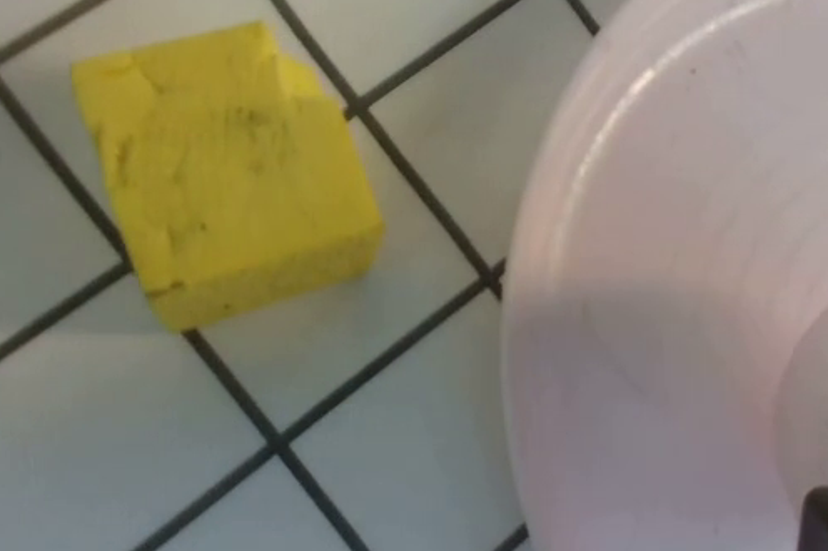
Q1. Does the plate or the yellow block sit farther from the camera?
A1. plate

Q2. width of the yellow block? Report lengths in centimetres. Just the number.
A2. 3.6

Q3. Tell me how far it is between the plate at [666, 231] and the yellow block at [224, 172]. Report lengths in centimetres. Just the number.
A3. 8.4

